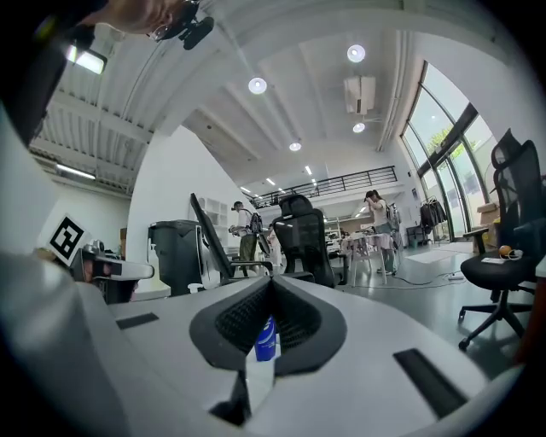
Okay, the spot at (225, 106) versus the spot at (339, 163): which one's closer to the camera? the spot at (225, 106)
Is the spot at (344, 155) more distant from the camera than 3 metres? yep
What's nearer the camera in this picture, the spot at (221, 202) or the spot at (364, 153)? the spot at (221, 202)
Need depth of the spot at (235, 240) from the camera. roughly 3.38 metres
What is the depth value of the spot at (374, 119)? roughly 3.55 metres
